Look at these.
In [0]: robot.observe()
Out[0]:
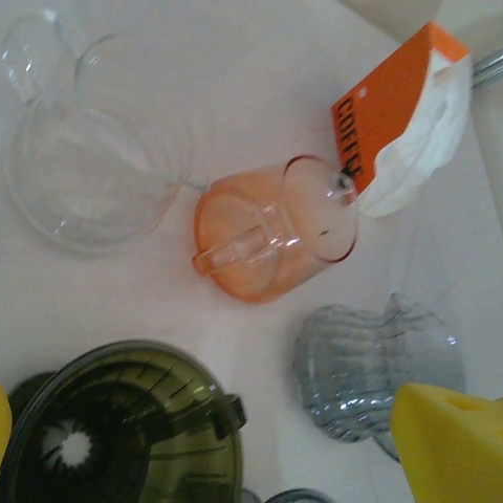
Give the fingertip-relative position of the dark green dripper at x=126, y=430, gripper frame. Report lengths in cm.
Travel 3.9 cm left, 11.2 cm down and 8.9 cm forward.

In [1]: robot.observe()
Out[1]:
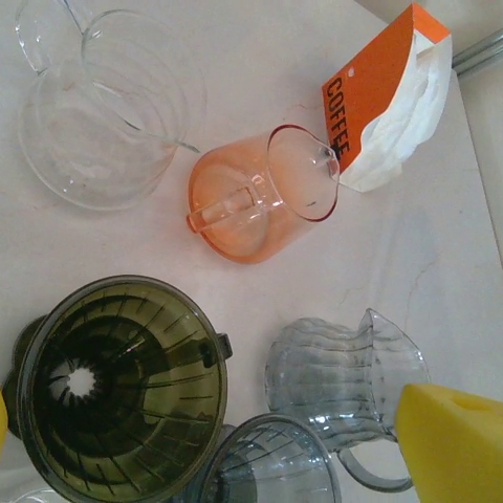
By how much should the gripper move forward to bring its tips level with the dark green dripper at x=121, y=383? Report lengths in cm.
12.4 cm.

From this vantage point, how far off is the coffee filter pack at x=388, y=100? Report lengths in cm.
Estimated at 39.6 cm.

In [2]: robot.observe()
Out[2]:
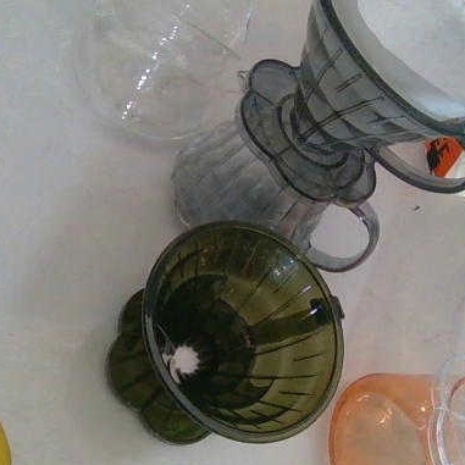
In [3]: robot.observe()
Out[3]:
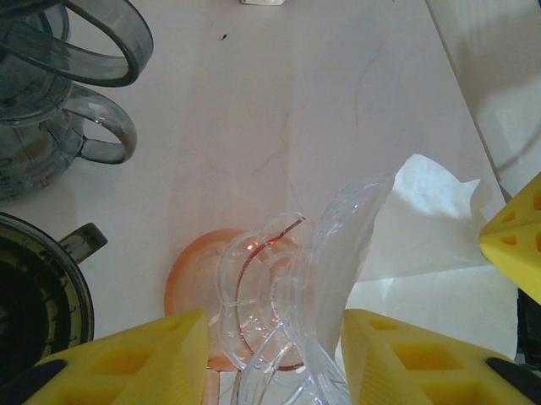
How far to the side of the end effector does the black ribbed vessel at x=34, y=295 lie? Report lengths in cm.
11.7 cm left or so.

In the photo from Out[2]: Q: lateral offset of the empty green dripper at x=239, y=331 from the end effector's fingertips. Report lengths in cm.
Maybe 0.3 cm left.

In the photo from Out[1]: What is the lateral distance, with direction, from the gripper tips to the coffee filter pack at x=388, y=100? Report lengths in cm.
18.4 cm right to line up with the coffee filter pack at x=388, y=100.

